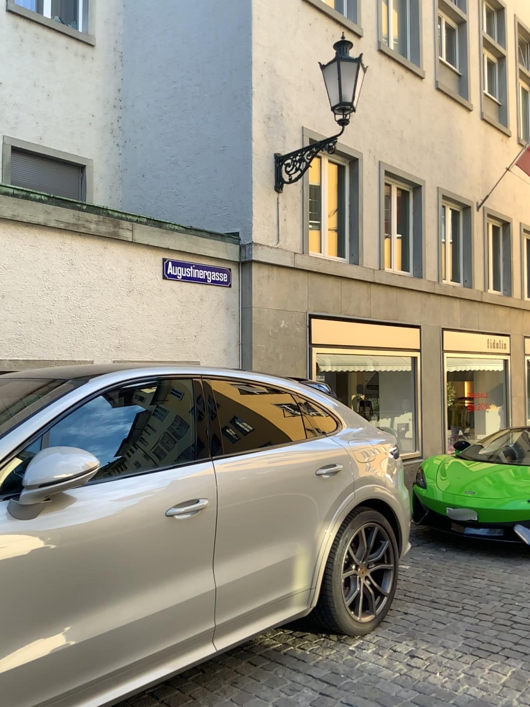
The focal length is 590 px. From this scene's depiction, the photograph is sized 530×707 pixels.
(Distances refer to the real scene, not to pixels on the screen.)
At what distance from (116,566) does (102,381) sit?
804 millimetres

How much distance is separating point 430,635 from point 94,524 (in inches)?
88.0

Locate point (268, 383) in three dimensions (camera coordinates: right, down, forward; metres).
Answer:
(0.02, 0.22, 3.41)

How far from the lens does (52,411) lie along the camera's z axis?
239cm

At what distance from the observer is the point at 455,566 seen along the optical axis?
4738 mm

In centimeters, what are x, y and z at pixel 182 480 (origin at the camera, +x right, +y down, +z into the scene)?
(-37, 61, 264)

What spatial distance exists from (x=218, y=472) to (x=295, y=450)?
0.62 m

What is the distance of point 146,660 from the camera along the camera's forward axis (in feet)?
8.02

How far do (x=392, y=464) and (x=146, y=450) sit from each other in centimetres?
175

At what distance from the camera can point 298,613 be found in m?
3.23

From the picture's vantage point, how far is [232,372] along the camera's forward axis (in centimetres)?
319

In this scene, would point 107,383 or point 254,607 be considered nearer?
point 107,383

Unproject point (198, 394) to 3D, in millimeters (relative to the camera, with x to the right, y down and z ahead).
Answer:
(-333, 251, 3000)

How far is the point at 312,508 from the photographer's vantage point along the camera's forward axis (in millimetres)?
3248

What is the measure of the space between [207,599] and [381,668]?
3.50 ft

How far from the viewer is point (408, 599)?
399 centimetres

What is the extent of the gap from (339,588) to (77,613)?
1.69m

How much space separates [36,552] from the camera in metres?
2.10

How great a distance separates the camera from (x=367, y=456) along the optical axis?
144 inches
